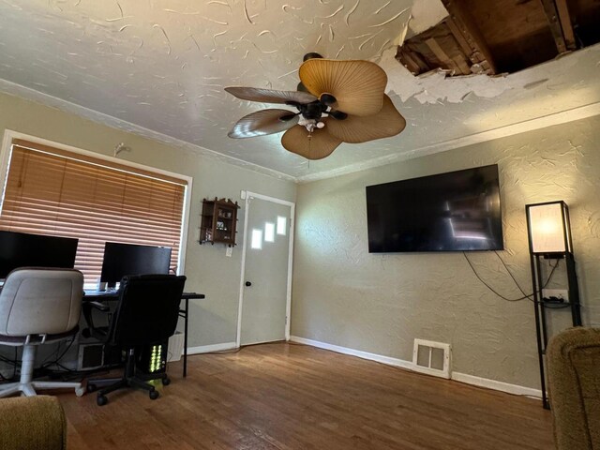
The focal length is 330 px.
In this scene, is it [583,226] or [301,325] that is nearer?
[583,226]

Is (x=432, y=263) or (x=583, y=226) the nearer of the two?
(x=583, y=226)

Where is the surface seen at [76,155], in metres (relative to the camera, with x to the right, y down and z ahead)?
(-2.20, -0.69, 3.22)

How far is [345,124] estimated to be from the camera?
6.93 ft

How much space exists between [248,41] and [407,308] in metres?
3.13

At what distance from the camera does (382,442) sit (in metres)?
2.00

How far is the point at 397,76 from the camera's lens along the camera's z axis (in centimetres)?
248

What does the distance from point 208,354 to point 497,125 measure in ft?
13.1

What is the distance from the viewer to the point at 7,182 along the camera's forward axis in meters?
2.84

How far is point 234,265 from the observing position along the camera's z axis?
4.41m

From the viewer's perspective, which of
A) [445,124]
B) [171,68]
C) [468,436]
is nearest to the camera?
[468,436]

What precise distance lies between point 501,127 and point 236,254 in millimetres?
3380

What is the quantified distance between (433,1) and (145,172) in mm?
3181

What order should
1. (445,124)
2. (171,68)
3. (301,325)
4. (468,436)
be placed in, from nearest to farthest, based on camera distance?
(468,436)
(171,68)
(445,124)
(301,325)

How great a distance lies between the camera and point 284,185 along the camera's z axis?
5188mm

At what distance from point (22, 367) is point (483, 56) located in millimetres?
3897

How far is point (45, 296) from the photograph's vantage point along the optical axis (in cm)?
225

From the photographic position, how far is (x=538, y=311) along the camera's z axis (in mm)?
2844

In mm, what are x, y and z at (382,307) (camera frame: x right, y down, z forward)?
(1001, 1012, 3996)

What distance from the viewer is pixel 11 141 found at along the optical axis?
287cm

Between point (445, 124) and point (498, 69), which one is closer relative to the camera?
point (498, 69)

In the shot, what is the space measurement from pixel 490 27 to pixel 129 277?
2.95 m

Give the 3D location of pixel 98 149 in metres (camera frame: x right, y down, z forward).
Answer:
(-2.07, -0.78, 3.37)
